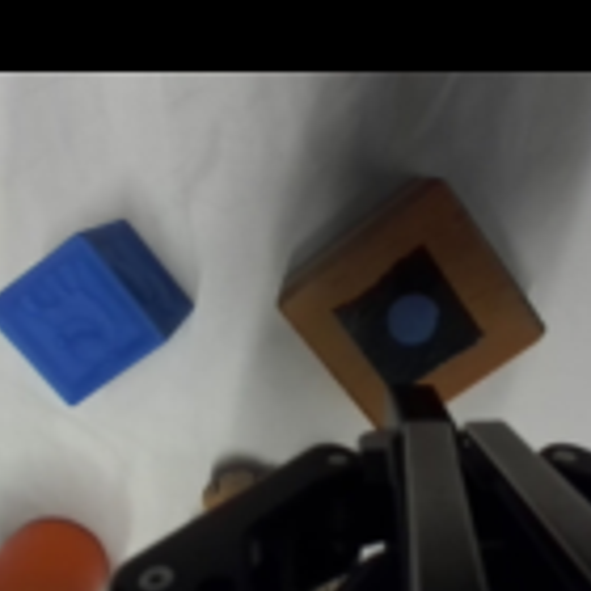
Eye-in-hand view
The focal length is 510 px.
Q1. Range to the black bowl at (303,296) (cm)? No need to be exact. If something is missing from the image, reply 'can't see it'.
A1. can't see it

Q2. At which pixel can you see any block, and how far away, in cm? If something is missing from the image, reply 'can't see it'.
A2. (415,306), 23cm

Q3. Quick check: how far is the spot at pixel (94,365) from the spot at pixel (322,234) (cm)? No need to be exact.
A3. 12cm

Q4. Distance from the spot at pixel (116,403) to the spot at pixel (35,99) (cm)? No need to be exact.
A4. 15cm

